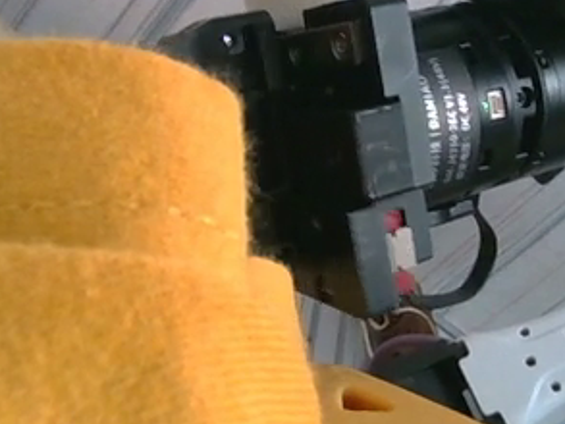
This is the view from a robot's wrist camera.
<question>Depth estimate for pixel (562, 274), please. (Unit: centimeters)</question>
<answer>Approx. 76.6cm</answer>
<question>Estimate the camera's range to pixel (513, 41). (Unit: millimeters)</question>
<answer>Approx. 197mm</answer>
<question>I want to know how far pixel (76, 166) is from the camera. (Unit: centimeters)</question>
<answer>Approx. 5.6cm</answer>
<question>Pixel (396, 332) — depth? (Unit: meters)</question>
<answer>Approx. 0.669m</answer>
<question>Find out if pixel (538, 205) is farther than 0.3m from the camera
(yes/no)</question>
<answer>Yes</answer>
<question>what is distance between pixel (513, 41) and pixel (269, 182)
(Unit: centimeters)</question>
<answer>Approx. 7.9cm</answer>
